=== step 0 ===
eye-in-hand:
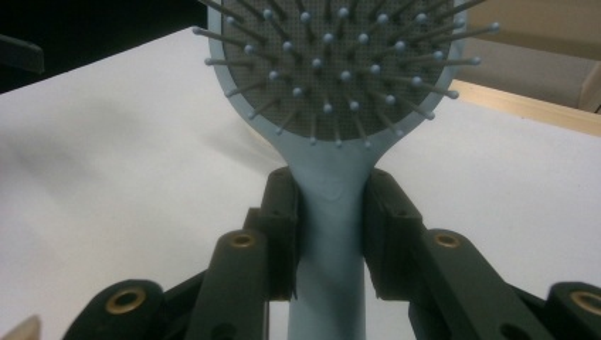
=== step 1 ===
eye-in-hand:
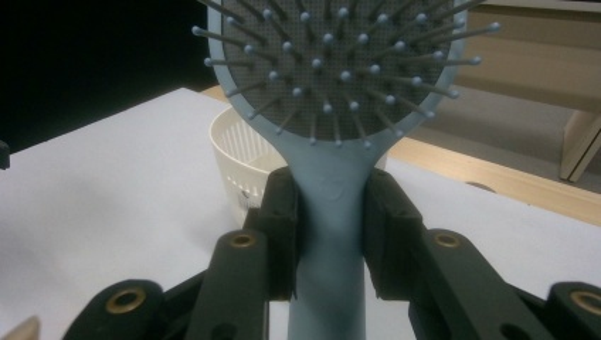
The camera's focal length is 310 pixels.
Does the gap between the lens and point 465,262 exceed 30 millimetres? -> Yes.
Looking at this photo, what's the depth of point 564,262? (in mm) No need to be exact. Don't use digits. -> Two hundred seventy-six millimetres.
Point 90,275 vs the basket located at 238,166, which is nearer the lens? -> The basket located at 238,166.
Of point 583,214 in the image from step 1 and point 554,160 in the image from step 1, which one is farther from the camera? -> Point 554,160 in the image from step 1.
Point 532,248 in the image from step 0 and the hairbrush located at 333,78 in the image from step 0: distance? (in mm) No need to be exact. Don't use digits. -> Two hundred thirty-seven millimetres.
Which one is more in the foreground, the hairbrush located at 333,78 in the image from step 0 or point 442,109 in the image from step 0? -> The hairbrush located at 333,78 in the image from step 0.
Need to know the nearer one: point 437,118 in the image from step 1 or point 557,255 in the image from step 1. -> Point 557,255 in the image from step 1.
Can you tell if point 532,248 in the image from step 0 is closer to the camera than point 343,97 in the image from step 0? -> No.
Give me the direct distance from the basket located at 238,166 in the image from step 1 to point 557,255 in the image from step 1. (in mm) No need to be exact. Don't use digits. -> Two hundred ninety-nine millimetres.
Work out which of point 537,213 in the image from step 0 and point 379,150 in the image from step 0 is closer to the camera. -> Point 379,150 in the image from step 0.
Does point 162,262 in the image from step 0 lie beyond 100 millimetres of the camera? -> Yes.
